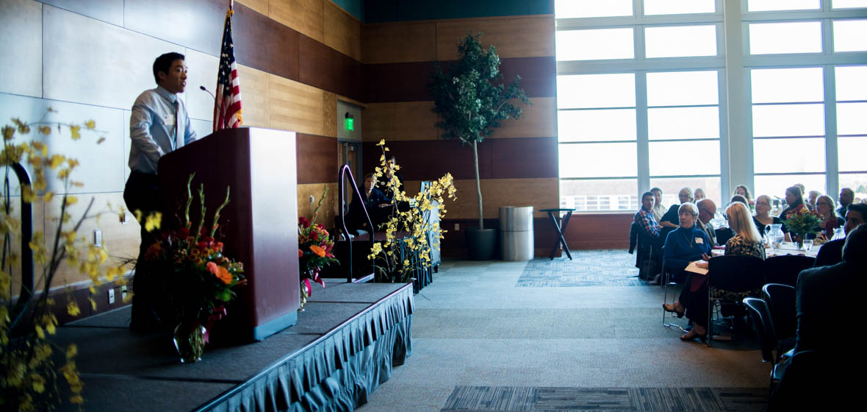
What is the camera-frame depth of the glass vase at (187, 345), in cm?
268.4
